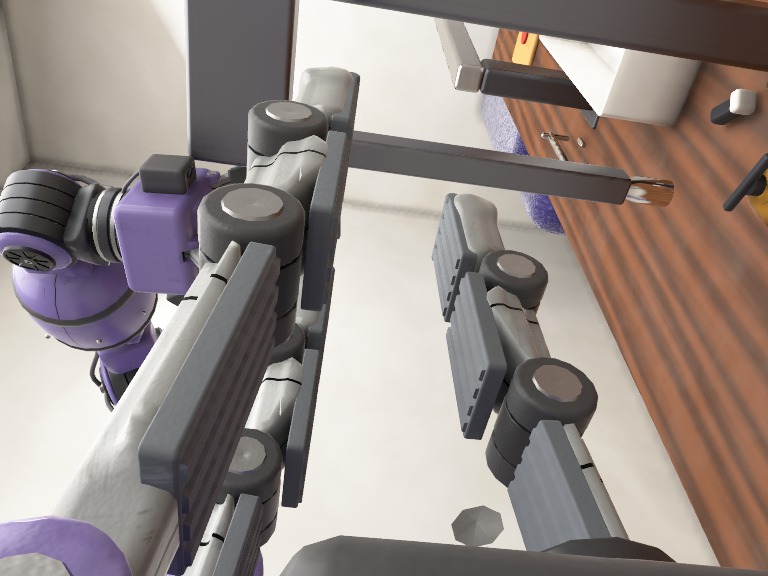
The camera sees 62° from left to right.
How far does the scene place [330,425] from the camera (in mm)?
1844

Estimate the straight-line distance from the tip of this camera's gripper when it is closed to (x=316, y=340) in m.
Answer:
0.027

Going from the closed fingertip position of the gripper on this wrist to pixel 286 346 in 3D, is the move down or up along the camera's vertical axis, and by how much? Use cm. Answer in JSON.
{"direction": "down", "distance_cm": 2.0}

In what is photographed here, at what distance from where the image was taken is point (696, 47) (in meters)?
0.479

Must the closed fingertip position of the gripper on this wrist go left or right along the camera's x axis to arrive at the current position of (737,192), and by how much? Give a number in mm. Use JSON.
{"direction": "right", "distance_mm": 286}

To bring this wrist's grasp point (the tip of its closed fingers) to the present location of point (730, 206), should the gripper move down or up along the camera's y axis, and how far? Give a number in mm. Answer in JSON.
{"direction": "up", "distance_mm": 61}

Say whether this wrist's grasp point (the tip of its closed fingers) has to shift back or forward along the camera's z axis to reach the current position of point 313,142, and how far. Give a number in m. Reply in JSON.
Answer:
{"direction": "back", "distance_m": 0.043}

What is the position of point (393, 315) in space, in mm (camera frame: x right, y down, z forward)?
(34, 99, 2309)

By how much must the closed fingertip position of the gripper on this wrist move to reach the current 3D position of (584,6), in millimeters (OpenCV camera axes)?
(143, -197, 307)

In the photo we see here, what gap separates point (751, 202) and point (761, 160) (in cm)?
4.1

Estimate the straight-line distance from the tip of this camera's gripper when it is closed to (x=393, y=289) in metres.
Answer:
2.287

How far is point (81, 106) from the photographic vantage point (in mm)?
2663

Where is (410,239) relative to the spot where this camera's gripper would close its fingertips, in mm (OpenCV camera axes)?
(113, -203, 2609)

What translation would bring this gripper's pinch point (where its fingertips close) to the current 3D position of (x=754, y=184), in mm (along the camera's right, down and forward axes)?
(293, -76, 354)

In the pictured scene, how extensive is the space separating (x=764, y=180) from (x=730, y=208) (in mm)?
34

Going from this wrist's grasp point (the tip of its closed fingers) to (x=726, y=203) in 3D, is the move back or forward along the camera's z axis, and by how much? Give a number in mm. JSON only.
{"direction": "forward", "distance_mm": 377}

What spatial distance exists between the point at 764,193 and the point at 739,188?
0.018 metres

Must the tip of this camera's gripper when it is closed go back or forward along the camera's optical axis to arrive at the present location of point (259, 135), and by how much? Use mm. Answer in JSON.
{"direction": "back", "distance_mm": 39}

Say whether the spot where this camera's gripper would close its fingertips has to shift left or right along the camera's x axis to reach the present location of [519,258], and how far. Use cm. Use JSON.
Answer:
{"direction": "right", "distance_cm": 2.8}

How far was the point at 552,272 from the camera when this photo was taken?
107.22 inches
